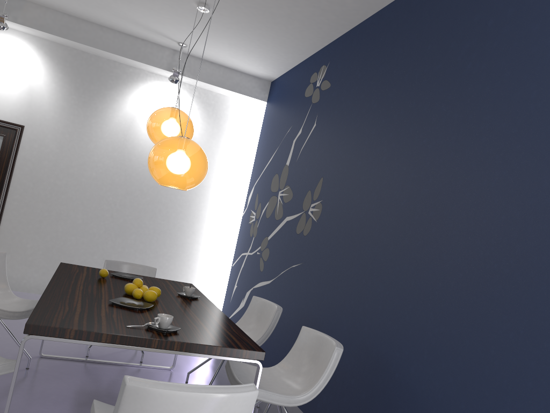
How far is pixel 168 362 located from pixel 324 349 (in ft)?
6.63

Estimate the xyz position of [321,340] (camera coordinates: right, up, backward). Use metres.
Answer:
(0.31, -0.87, -3.11)

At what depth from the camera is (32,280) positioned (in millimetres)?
6082

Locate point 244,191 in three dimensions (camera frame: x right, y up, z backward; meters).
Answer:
(-0.46, 0.23, -7.04)

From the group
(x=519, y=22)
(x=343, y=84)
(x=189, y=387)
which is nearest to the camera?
(x=189, y=387)

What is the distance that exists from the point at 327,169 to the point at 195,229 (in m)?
2.91

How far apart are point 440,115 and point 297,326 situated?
7.45ft

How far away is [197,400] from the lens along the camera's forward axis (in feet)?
5.34

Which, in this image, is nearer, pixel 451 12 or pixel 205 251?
pixel 451 12

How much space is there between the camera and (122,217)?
6448mm

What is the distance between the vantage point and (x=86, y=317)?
7.76 feet

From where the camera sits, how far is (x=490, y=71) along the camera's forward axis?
9.04ft

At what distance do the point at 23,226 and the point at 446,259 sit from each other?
531 cm

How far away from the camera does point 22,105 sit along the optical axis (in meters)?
6.01

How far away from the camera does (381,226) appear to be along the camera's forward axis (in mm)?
3448

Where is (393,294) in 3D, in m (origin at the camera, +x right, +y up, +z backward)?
(0.78, -0.58, -3.13)

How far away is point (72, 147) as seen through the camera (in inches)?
245

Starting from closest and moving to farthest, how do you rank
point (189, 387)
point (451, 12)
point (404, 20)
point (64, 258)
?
point (189, 387) → point (451, 12) → point (404, 20) → point (64, 258)

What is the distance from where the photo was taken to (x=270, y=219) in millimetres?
5611

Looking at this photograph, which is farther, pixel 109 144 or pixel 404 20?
pixel 109 144

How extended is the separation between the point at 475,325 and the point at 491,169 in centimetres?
83

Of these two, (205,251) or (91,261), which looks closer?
(91,261)

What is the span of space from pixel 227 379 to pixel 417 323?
84.5 inches
